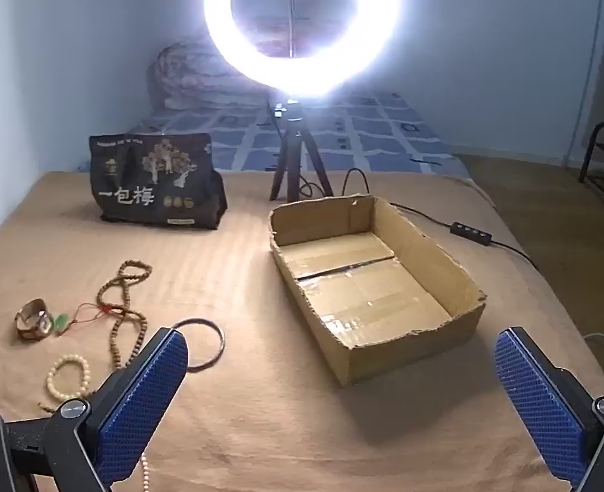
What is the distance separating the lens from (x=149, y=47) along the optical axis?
3.671ft

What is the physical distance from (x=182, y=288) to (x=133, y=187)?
0.21 m

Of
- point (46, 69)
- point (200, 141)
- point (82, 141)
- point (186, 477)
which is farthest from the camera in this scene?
point (82, 141)

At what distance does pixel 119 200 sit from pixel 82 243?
0.10 m

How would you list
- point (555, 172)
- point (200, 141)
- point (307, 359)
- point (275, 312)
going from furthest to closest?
point (555, 172)
point (200, 141)
point (275, 312)
point (307, 359)

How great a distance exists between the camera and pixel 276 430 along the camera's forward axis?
0.29 m

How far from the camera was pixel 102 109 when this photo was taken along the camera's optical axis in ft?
2.99

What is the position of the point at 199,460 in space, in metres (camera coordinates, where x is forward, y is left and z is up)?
(0.267, 0.092, -0.183)

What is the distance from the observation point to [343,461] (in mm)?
268

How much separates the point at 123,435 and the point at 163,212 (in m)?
0.52

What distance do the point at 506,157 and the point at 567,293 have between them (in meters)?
1.17

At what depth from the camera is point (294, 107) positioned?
1.652ft

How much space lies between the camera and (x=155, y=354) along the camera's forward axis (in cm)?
9.6

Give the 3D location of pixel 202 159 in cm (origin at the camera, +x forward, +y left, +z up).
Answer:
(51.7, 14.8, 12.5)

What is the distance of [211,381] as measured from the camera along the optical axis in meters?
0.34

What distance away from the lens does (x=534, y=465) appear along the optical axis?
0.776 ft

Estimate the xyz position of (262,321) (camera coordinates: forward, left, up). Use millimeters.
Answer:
(405, 46, -85)

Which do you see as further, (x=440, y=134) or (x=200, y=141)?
(x=440, y=134)

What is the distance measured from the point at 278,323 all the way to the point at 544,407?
346mm

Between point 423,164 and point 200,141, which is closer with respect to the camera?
point 200,141

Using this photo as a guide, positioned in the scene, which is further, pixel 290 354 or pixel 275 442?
pixel 290 354

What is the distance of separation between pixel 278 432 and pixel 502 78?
1929mm

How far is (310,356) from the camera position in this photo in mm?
365
